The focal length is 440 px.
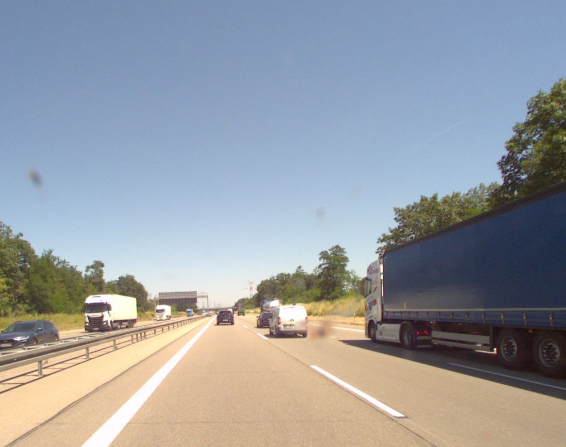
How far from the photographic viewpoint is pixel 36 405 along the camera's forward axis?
640 cm

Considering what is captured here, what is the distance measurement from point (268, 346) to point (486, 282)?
8.99 metres

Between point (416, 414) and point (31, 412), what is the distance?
5792 millimetres

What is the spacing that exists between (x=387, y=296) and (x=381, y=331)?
1606mm

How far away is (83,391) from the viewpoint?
7.67 metres

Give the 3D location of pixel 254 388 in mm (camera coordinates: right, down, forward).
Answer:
(-562, 3129, 8139)

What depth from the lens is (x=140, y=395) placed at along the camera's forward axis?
731 centimetres

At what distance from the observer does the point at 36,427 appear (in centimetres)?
504

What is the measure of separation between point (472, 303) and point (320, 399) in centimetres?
727

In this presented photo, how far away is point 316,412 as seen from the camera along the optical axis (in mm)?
6285

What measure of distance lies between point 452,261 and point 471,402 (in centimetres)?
745

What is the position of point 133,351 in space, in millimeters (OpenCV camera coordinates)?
(-5921, 4930, 16191)

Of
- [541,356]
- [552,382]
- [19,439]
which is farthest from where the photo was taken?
[541,356]

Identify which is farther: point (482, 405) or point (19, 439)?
point (482, 405)

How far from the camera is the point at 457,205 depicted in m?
53.7

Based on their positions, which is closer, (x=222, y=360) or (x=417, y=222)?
(x=222, y=360)

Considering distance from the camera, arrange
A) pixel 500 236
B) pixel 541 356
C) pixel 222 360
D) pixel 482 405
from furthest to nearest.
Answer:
pixel 222 360 > pixel 500 236 > pixel 541 356 > pixel 482 405

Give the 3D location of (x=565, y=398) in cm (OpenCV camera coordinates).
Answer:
(452, 286, 761)

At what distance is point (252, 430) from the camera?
5.22 metres

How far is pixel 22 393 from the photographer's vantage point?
292 inches

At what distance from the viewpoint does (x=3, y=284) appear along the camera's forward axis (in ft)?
200

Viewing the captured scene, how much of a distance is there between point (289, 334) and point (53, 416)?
18795mm

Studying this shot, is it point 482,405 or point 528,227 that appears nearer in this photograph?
point 482,405
